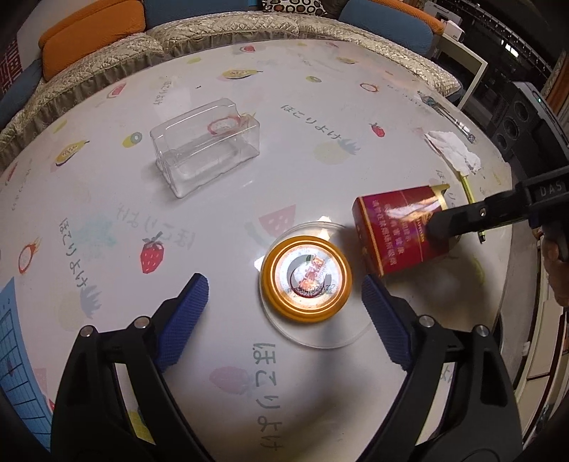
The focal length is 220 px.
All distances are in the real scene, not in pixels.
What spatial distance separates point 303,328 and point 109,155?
25.1cm

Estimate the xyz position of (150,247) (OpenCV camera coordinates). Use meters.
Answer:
(-0.098, 0.019, 0.137)

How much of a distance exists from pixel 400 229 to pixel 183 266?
143mm

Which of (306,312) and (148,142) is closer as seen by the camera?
(306,312)

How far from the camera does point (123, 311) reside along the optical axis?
11.1cm

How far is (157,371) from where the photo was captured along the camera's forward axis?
0.046m

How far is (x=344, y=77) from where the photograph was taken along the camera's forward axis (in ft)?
1.086

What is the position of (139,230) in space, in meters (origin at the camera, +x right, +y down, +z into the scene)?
(-0.113, 0.006, 0.142)

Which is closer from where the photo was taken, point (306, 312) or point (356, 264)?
point (306, 312)

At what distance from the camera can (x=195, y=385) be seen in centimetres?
9.8

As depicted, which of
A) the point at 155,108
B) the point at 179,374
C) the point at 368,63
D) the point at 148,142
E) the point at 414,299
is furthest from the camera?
the point at 368,63

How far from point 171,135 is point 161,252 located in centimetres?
9.6

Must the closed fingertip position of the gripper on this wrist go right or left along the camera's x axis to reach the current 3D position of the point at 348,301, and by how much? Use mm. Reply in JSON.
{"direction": "right", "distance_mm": 43}

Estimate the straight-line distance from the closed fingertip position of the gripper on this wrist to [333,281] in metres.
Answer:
0.032

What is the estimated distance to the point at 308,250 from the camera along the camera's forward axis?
14.5 centimetres

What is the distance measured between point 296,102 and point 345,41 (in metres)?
0.944

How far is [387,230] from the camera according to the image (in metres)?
0.123

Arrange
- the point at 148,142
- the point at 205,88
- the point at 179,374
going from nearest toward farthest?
the point at 179,374 < the point at 148,142 < the point at 205,88

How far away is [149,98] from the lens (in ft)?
0.759

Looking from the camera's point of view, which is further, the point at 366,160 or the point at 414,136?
the point at 414,136

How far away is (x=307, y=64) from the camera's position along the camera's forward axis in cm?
33.8

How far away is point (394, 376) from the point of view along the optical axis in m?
0.114

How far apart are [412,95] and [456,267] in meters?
0.394

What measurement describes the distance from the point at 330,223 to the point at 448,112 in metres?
0.499

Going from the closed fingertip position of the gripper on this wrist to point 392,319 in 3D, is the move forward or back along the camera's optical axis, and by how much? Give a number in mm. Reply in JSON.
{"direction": "back", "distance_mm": 56}

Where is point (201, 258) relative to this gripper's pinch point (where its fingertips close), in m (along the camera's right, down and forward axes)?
(-0.057, -0.010, 0.010)

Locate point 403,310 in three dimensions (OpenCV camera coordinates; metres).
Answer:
(0.048, 0.036, 0.075)
